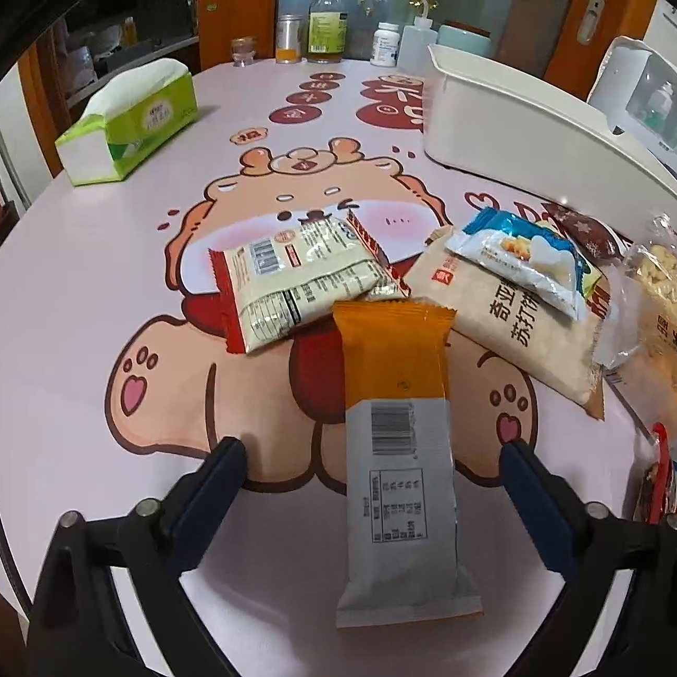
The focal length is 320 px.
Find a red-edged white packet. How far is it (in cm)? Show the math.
Position in the image: (298, 275)
Edges: (225, 305), (372, 250)
Size in the image = sqrt((372 - 225)^2 + (305 - 250)^2) = 157 px
Real size: about 7.2 cm
Depth = focal length * real size / size in the image = 320 * 7.2 / 157 = 14.7 cm
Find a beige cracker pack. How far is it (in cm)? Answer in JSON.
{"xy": [522, 323], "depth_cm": 14.4}
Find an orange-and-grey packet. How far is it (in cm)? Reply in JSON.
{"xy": [398, 426], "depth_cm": 10.7}
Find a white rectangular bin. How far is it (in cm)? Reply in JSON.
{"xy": [527, 136], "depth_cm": 18.1}
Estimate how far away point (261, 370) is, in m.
0.131
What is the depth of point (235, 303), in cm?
13.3
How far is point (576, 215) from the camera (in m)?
0.217
